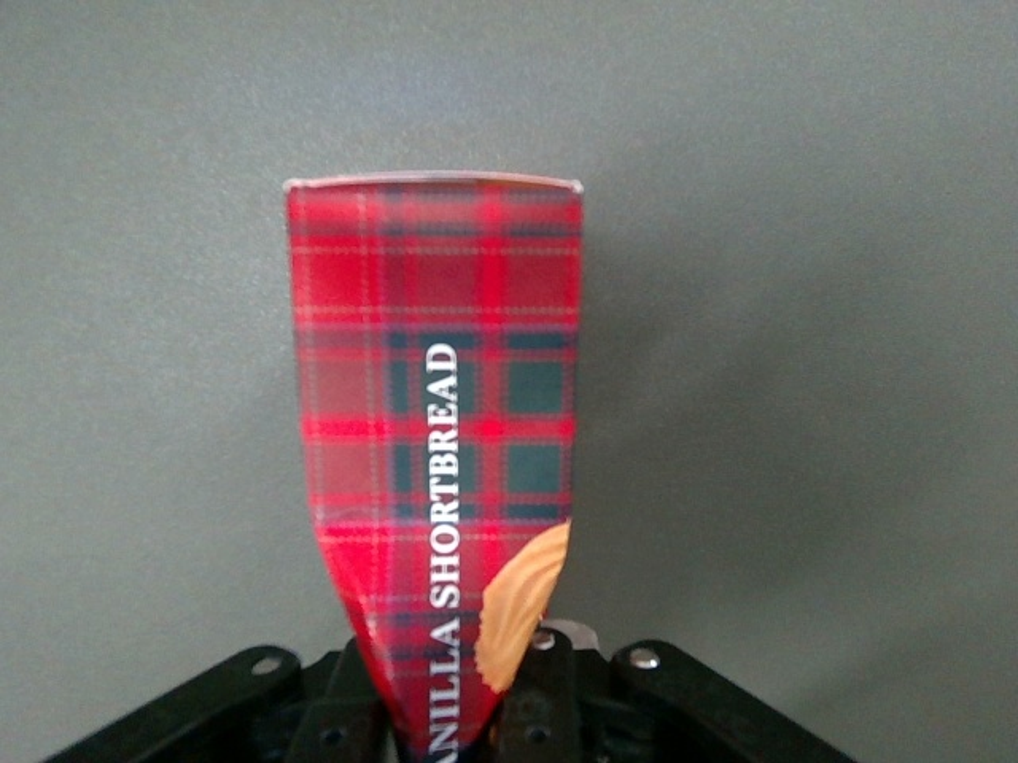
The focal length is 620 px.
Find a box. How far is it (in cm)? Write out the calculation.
Pixel: (438, 399)
Endpoints: (306, 468), (571, 468)
Size in pixels = 571 - 306 = 265 px
True size ≈ 3.7 cm
Depth = focal length × true size / size in pixels = 620 × 3.7 / 265 = 8.7 cm
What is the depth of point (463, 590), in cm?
9.0
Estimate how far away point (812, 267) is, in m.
0.188
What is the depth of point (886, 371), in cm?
19.5
